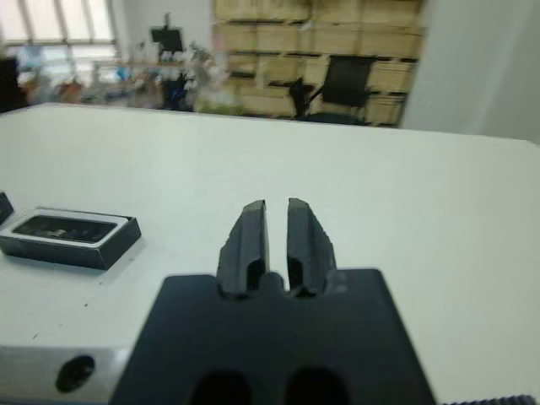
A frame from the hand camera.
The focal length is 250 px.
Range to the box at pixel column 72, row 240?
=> Close to 8.0in.
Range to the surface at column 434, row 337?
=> Close to 6.3in.
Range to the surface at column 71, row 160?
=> Close to 16.1in.
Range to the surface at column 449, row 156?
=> Close to 19.1in.
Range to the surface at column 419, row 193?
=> Close to 13.4in.
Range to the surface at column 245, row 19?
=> Close to 103.4in.
